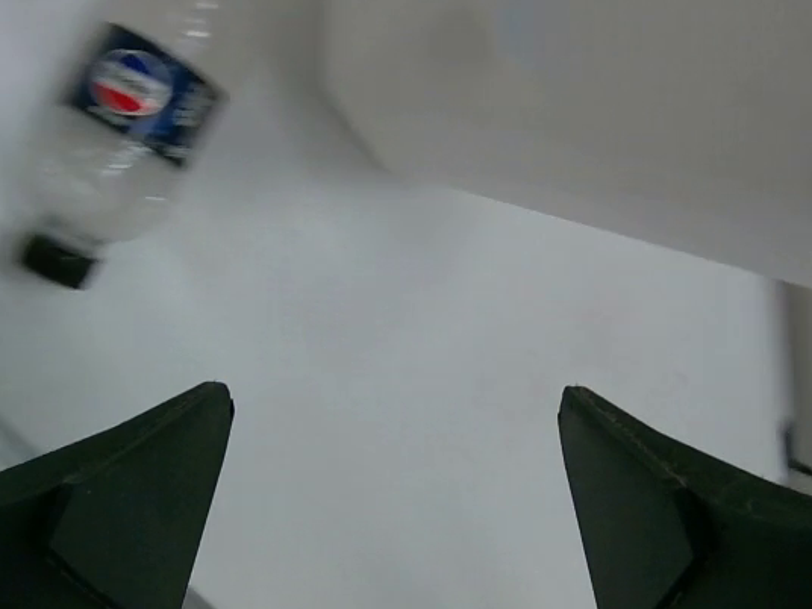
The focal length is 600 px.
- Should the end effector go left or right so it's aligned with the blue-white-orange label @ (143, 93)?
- left
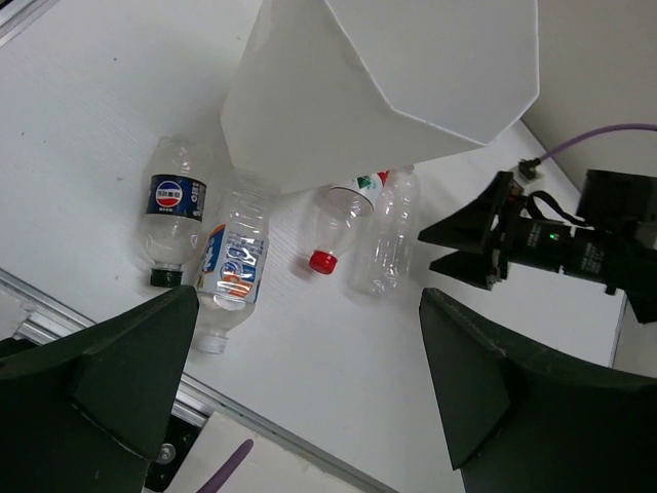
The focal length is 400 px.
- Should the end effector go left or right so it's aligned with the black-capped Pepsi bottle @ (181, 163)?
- left
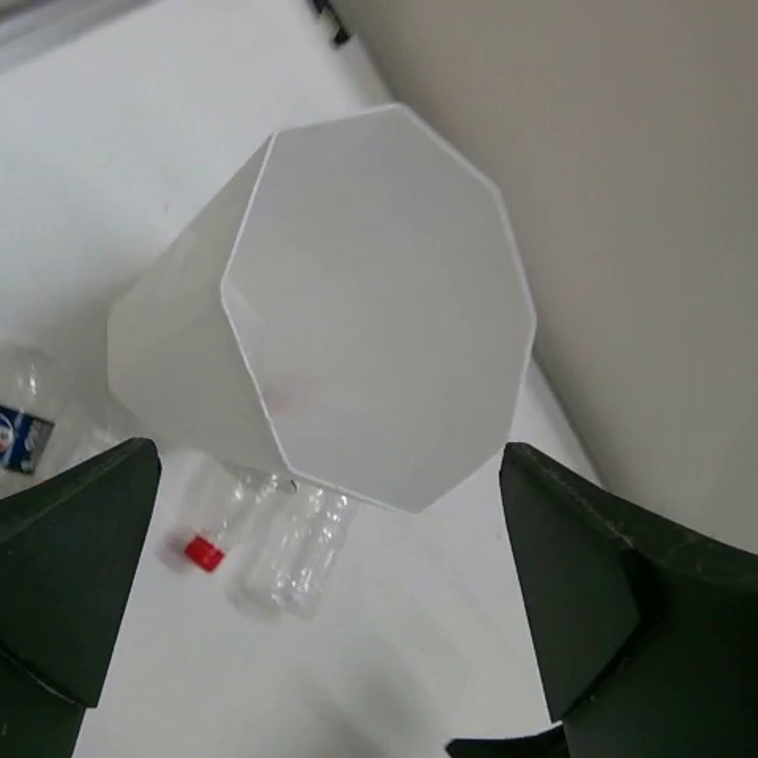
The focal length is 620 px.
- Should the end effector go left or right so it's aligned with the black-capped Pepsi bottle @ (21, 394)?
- left
